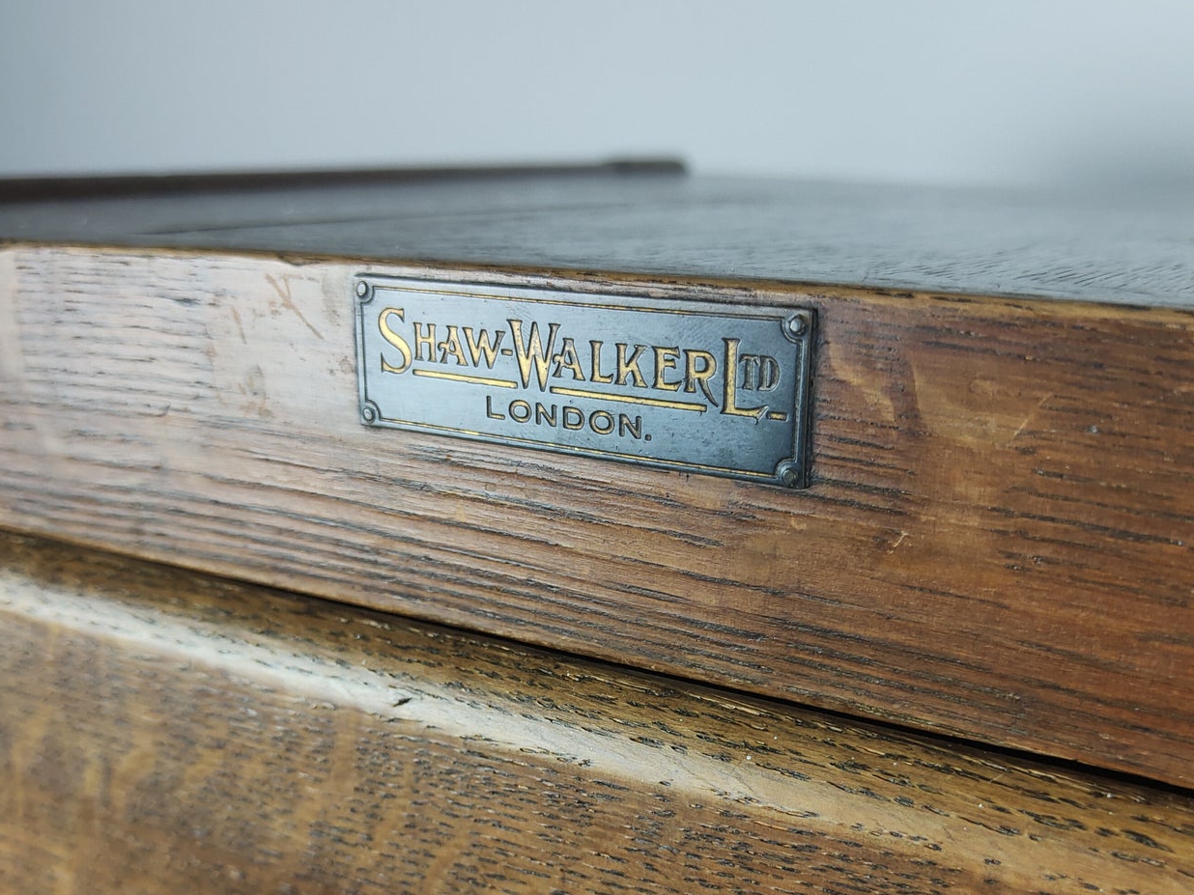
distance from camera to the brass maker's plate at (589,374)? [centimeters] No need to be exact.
About 26 centimeters
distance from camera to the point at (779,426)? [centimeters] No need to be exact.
About 25 centimeters
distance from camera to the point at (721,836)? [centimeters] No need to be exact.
About 27 centimeters
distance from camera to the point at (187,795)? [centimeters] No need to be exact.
About 32 centimeters
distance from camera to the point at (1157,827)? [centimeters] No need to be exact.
About 24 centimeters
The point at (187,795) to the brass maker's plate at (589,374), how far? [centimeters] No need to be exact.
About 11 centimeters
